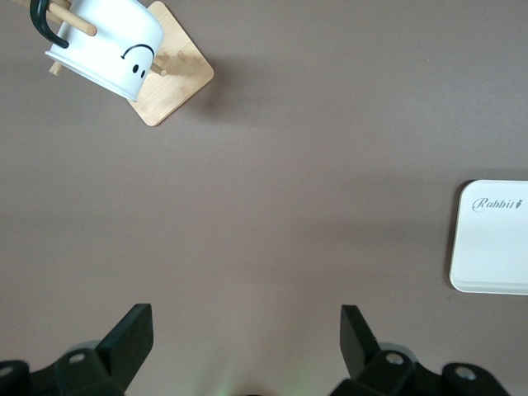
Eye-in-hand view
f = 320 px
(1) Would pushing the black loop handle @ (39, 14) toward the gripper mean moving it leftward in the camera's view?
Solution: no
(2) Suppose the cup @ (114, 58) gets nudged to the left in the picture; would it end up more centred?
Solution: no
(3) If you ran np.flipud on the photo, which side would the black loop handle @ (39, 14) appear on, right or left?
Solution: left
